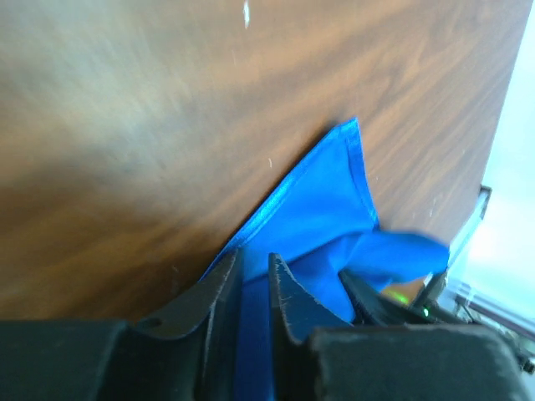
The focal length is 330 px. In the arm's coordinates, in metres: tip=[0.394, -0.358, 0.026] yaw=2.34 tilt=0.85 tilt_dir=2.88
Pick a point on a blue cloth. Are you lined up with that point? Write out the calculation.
Blue cloth: pixel (318, 220)
Going straight down, the gripper lands at: (241, 248)
Gap right in the picture ≈ 0.058 m
Gap up in the picture ≈ -0.008 m (as if seen from straight overhead; perspective puts the point's pixel above the landing spot)
Picture right, in the arm's axes = (cos(yaw), sin(yaw)) = (cos(2.34), sin(2.34)) = (-0.696, 0.718)
Picture up, in the arm's axes = (-sin(yaw), cos(yaw)) = (-0.718, -0.696)
Move = gap right * picture right + gap up * picture up = 0.058 * (-0.696, 0.718) + (-0.008) * (-0.718, -0.696) = (-0.035, 0.047) m
Goal = tip + move = (0.394, -0.358) + (-0.035, 0.047) = (0.359, -0.311) m
Length of the move = sqrt((-0.035)^2 + 0.047^2) = 0.059 m
Lined up (within 0.02 m)? 0.059 >= 0.02, so no
